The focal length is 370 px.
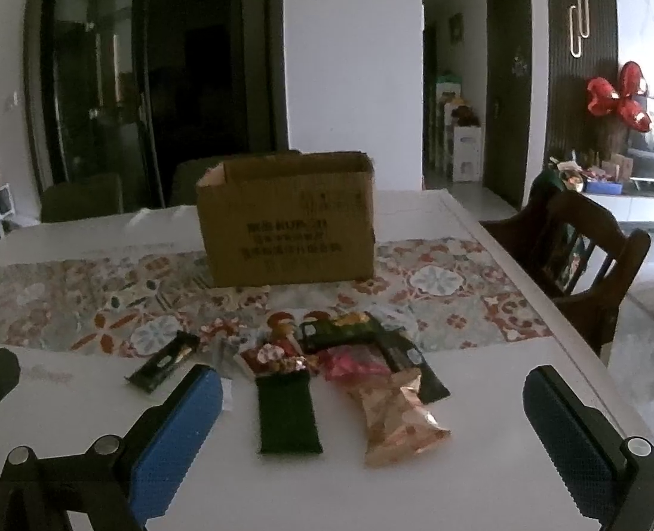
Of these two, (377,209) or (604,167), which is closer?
(377,209)

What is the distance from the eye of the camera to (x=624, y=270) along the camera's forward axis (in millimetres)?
439

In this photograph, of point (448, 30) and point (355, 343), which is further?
point (448, 30)

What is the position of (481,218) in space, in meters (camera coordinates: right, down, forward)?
(1.206, -0.374, 2.704)

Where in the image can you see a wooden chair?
(577, 253)

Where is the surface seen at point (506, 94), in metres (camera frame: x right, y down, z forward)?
(1.568, -1.546, 2.761)

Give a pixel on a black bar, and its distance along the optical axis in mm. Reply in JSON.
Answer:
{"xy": [165, 360], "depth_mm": 362}

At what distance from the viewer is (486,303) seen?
42.6 centimetres

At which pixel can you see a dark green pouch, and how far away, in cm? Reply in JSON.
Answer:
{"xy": [287, 414], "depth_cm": 29.6}

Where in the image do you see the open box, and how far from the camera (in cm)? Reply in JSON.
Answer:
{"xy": [290, 220], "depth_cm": 46.0}

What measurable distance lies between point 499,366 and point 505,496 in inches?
5.83

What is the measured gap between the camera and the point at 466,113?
11.467ft

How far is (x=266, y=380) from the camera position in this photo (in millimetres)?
332

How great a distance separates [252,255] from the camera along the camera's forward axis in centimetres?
48.6

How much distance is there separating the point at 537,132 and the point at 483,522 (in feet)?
9.176

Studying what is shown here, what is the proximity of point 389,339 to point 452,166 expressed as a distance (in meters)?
3.566

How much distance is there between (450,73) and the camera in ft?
12.645

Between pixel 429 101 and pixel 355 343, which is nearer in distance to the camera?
pixel 355 343

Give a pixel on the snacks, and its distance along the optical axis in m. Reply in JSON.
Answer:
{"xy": [352, 363], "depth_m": 0.321}

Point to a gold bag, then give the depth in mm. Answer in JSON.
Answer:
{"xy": [401, 414], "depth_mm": 255}

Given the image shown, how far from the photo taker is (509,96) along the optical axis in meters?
2.692

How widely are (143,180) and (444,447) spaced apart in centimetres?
193.7

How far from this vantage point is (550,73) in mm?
1952
